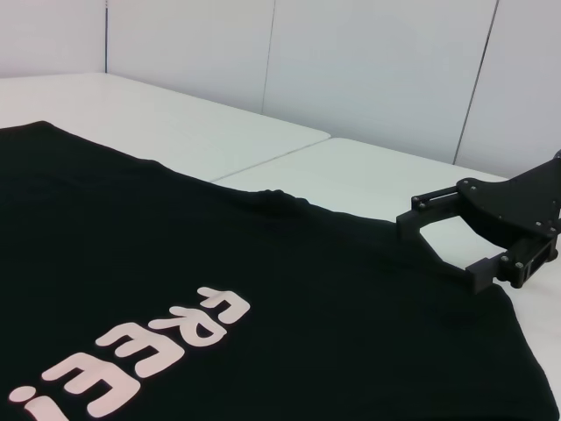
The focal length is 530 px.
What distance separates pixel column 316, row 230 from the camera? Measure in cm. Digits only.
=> 54.6
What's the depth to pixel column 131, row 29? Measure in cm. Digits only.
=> 110.4
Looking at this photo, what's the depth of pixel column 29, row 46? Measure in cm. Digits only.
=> 102.7
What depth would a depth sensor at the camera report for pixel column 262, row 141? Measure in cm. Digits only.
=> 84.8
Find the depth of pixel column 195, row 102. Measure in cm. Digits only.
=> 104.1
